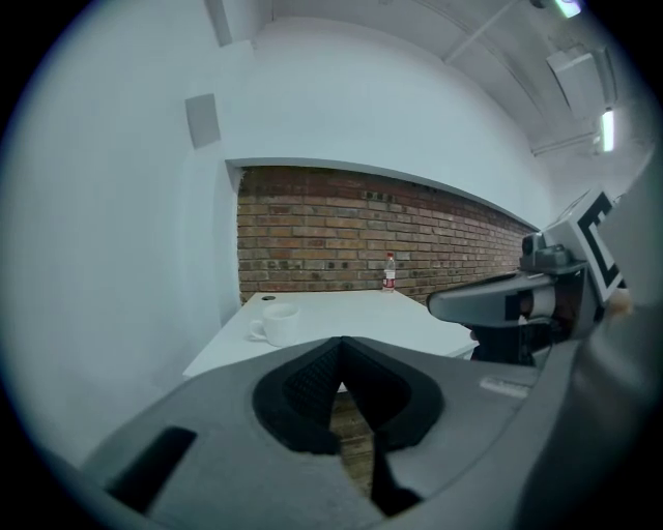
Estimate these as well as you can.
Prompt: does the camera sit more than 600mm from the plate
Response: I don't see the plate anywhere in the frame.

